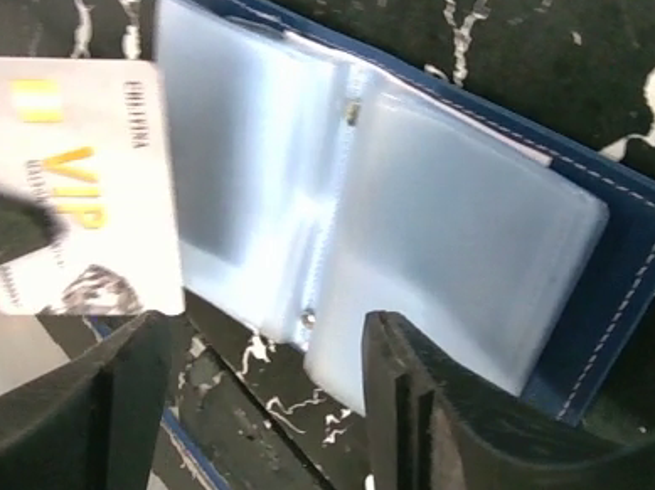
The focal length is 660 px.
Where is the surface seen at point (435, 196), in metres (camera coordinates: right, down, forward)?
(0.025, -0.011, 0.153)

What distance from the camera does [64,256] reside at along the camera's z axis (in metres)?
0.174

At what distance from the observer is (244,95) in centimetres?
18.3

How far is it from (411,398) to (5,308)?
135 mm

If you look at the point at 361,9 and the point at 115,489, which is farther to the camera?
the point at 361,9

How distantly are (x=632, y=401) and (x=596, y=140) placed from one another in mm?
57

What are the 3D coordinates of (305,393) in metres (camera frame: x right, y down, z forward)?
(-0.008, 0.051, 0.229)

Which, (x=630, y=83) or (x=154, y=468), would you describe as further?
(x=154, y=468)

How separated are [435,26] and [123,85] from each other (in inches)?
2.74

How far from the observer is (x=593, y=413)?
153 millimetres

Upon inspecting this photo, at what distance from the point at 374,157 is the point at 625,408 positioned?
0.263 ft

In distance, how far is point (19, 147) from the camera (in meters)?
0.148

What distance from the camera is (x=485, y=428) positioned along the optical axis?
0.080 metres

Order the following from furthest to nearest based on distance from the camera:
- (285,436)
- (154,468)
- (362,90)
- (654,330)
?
(154,468), (285,436), (362,90), (654,330)

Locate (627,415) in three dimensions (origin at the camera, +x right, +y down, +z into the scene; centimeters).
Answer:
(6.6, 3.7, 14.7)

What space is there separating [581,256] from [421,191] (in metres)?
0.040

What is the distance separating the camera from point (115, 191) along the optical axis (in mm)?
161

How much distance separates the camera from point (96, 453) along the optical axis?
0.311ft

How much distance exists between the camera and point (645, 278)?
13.2 centimetres

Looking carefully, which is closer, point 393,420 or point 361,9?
point 393,420

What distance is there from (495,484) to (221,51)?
5.75 inches

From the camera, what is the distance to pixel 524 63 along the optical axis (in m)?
0.137

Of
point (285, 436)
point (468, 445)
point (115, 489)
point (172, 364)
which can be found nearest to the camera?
point (468, 445)
